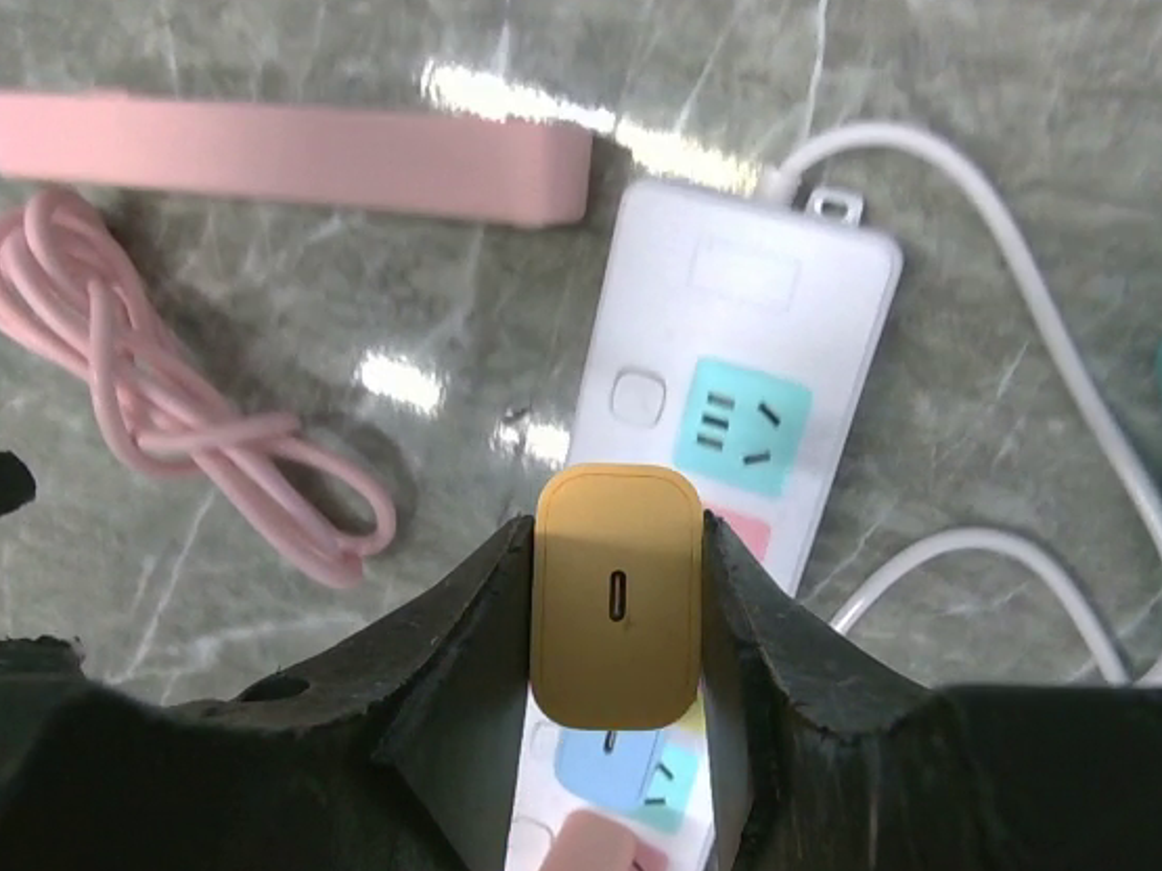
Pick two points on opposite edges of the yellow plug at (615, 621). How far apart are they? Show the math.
Physical size ≈ 4.3 cm
Endpoints: (614, 729), (618, 466)
Apparent size = √((618 − 614)² + (729 − 466)²) = 263 px
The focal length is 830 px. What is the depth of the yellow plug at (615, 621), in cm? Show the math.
Distance = focal length × physical size / apparent size = 830 × 4.3 / 263 = 13.6 cm
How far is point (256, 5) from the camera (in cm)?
27.7
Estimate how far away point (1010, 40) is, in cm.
22.1
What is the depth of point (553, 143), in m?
0.222
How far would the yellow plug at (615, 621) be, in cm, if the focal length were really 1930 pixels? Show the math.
Distance = focal length × physical size / apparent size = 1930 × 4.3 / 263 = 31.6 cm
